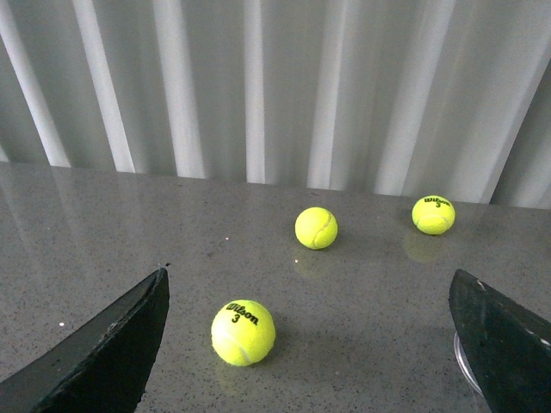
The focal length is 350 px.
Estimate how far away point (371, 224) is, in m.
0.627
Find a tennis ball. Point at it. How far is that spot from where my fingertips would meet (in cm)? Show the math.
Where the fingertips would meet: pixel (305, 284), depth ≈ 10.2 cm
Tennis ball: pixel (243, 332), depth ≈ 34.9 cm
Ahead = object depth - fingertip depth = 34.9 - 10.2 = 24.7 cm
Right of the fingertips ≈ -4.1 cm
Down from the fingertips ≈ 10.1 cm
Distance = sqrt(ahead^2 + right^2 + down^2) = sqrt(24.7^2 + (-4.1)^2 + 10.1^2) = 27.0 cm
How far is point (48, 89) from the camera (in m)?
0.709
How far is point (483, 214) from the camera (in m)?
0.668
